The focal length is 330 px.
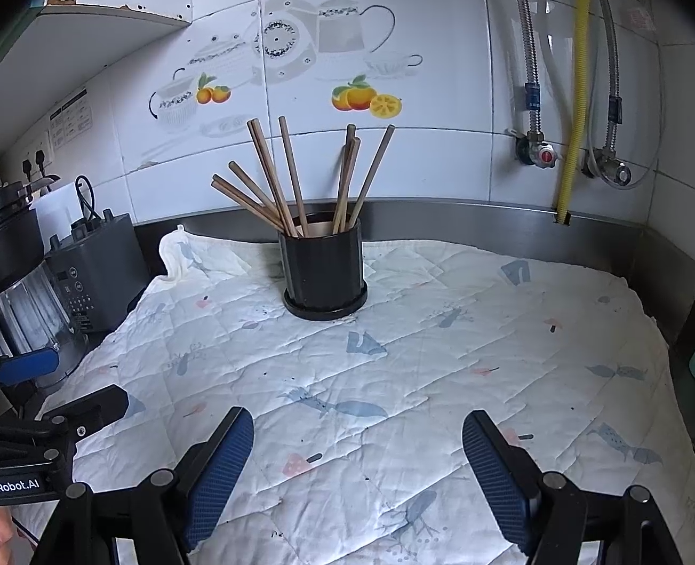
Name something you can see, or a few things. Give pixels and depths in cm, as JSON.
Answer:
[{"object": "black ribbed holder", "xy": [322, 274], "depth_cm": 38.5}, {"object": "quilted cloth", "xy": [408, 369], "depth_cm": 31.8}]

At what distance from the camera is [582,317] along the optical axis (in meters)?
0.354

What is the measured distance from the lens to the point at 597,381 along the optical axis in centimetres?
26.3

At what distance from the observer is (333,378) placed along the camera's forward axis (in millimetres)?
316

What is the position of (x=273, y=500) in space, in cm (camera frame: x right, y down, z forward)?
(-5.7, 16.0, 20.0)

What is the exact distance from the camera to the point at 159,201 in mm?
541

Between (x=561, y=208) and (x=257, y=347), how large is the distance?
1.566 ft

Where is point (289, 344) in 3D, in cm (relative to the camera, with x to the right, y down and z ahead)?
(-6.7, 7.1, 37.0)

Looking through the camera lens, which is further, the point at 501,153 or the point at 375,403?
the point at 501,153

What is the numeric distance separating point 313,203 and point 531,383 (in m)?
0.380

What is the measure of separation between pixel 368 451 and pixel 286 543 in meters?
0.100

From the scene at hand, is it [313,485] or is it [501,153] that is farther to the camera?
[501,153]

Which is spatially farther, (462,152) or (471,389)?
(462,152)

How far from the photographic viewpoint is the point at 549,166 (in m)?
0.350

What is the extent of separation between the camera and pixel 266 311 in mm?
433

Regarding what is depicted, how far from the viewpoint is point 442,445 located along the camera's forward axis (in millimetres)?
233

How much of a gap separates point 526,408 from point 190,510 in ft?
0.948

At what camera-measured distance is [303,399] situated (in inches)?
11.55
